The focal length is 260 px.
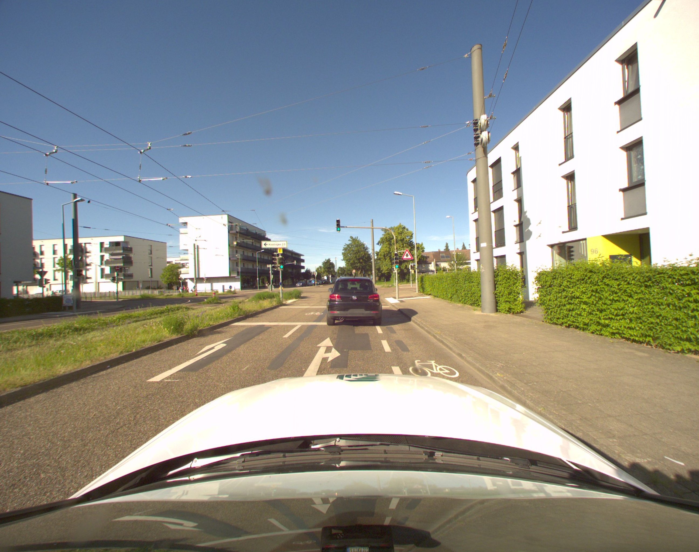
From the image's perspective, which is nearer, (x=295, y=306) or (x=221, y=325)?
(x=221, y=325)

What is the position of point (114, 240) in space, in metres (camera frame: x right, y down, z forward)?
(-53.60, -7.41, 58.49)

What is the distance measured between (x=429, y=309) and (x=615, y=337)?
20.7 feet

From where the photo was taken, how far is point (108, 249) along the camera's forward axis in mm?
57623

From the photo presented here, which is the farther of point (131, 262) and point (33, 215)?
point (131, 262)

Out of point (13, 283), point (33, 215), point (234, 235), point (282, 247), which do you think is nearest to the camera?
point (282, 247)

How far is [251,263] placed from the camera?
6661cm

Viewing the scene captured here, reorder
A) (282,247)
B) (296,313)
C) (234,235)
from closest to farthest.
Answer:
(296,313) < (282,247) < (234,235)

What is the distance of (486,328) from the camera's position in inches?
271

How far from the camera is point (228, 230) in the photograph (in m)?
56.6

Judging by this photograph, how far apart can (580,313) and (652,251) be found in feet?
13.0

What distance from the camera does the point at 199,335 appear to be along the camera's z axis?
7.40m

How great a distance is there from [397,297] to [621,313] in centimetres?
1345

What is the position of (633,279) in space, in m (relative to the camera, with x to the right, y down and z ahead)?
(5.29, 0.10, 4.95)

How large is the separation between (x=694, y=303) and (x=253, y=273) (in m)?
66.8

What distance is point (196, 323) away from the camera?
7.74 m

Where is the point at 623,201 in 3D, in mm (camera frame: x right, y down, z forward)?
(8734, -2330, 8484)

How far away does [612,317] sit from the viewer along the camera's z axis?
18.1 ft

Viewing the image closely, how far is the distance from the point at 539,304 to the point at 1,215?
112ft

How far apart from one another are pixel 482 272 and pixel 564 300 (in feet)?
10.7

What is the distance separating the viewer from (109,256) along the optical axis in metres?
58.4

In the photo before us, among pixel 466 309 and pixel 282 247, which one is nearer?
pixel 466 309

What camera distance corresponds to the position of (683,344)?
4323 mm
